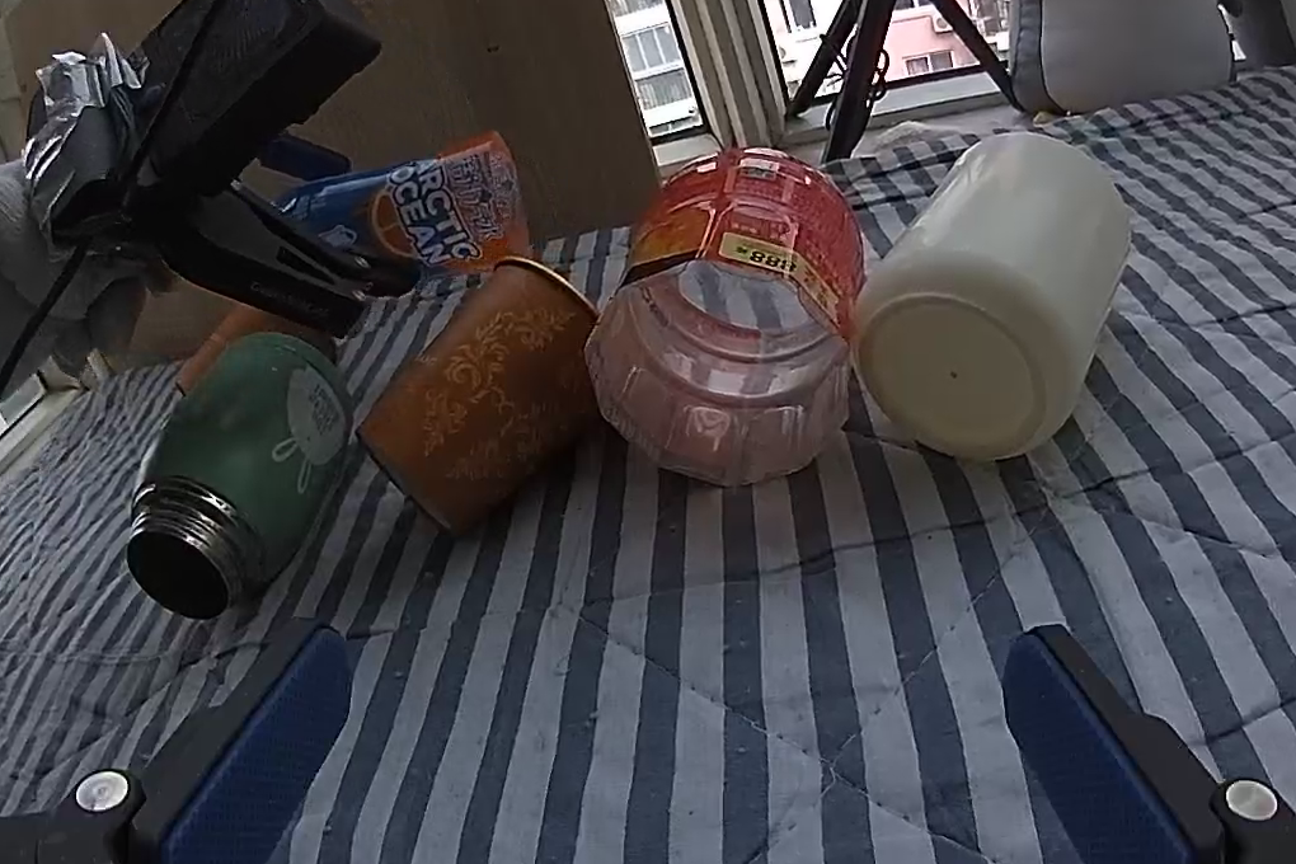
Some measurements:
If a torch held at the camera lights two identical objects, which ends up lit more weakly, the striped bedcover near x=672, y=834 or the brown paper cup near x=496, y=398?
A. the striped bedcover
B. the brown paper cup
B. the brown paper cup
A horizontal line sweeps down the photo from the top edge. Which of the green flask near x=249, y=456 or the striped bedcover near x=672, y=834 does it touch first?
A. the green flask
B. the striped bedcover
A. the green flask
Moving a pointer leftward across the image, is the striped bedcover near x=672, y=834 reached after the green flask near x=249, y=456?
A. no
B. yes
A. no
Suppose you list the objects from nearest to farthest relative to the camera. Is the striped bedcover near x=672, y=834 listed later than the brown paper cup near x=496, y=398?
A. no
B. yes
A. no
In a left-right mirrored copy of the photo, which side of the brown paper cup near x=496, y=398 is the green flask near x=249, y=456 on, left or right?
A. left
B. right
B. right
